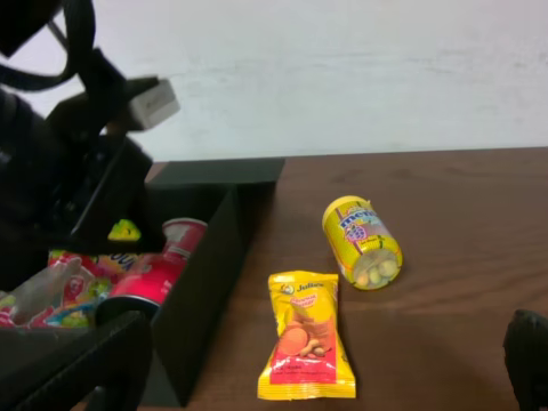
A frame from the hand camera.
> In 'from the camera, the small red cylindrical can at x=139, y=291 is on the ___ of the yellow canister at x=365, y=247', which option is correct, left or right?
left
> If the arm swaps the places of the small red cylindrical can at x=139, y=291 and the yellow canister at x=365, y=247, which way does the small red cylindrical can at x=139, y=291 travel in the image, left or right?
right
